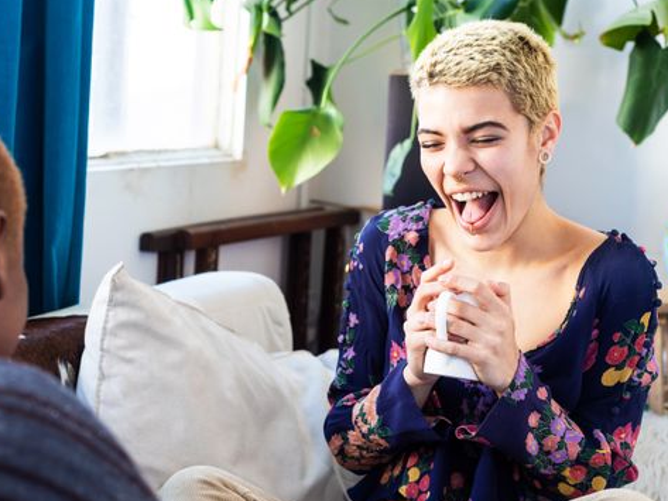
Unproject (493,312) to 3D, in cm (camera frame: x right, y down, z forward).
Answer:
(19, 7, 138)

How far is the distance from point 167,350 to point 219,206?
4.00 feet

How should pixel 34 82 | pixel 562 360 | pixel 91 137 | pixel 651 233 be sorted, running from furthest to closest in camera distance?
1. pixel 651 233
2. pixel 91 137
3. pixel 34 82
4. pixel 562 360

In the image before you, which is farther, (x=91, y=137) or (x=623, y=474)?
(x=91, y=137)

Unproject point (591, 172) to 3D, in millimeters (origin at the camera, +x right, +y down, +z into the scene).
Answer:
(673, -203, 3103)

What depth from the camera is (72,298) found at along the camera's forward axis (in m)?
2.09

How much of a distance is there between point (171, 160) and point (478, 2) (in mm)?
760

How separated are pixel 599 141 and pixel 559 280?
1.58 m

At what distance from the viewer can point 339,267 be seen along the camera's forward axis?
10.6 feet

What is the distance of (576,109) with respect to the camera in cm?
309

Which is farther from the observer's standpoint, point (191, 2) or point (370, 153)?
point (370, 153)

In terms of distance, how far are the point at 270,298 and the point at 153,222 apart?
58 centimetres

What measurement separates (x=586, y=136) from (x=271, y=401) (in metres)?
1.62

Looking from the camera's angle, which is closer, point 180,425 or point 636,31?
point 180,425

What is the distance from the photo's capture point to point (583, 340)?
4.97 ft

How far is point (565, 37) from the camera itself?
2959 mm

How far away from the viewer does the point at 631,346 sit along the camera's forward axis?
59.7 inches

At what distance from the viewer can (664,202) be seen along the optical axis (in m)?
3.05

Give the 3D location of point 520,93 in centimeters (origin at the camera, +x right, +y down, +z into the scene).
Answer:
(24, -20, 152)

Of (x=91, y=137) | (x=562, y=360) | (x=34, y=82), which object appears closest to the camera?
(x=562, y=360)

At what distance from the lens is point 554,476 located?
147 cm

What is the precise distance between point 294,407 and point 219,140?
120cm

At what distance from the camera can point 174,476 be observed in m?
1.48
